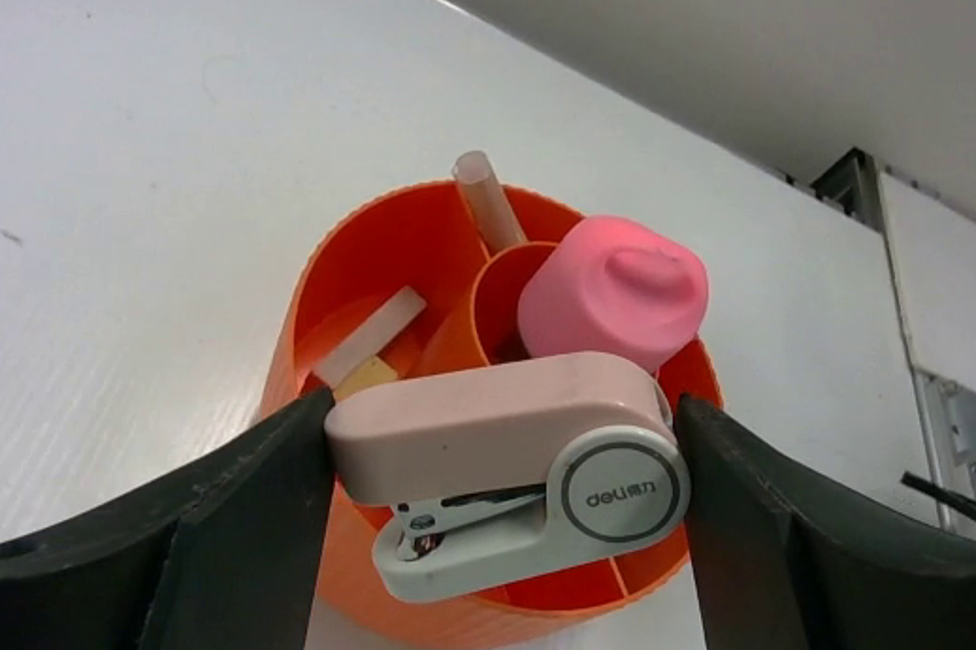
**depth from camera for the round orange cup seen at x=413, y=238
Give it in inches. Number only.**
10.2

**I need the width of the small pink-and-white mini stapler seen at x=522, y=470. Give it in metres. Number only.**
0.039

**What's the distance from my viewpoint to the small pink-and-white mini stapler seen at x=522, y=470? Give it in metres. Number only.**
0.129

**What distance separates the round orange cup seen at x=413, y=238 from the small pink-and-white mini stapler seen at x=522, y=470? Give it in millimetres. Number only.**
148

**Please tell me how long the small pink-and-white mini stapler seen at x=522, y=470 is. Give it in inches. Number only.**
2.2

